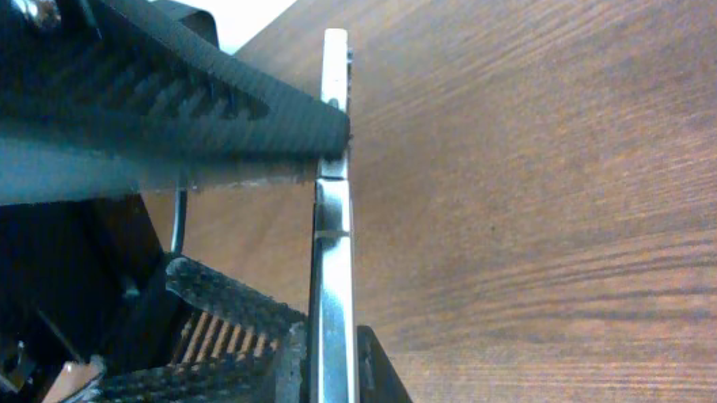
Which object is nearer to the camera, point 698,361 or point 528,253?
point 698,361

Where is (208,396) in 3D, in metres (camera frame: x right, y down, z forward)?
(-0.045, 0.058, 0.131)

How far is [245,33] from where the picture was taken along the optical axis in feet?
1.951

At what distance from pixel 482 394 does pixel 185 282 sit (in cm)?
17.3

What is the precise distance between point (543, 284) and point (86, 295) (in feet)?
0.695

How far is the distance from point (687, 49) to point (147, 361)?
0.280 metres

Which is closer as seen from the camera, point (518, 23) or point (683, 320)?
point (683, 320)

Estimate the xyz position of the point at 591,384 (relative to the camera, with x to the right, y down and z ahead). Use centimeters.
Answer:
(10.8, 8.5, 21.1)

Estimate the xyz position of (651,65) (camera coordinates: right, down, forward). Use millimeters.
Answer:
(154, -72, 235)

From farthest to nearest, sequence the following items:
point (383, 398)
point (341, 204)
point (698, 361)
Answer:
point (698, 361), point (341, 204), point (383, 398)

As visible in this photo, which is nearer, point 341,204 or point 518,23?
point 341,204

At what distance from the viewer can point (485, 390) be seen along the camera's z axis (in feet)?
0.800

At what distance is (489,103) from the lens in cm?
30.0

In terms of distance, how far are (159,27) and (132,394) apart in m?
0.107

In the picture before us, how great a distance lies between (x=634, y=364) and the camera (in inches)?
7.95

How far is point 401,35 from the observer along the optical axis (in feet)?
1.272

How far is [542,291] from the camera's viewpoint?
0.239 m

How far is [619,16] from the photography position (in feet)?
0.835

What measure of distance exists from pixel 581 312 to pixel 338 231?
0.184m

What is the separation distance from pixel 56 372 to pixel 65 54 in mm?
100

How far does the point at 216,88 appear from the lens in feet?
0.259

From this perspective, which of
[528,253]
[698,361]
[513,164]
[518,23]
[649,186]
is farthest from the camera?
[518,23]

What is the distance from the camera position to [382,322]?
0.306 m
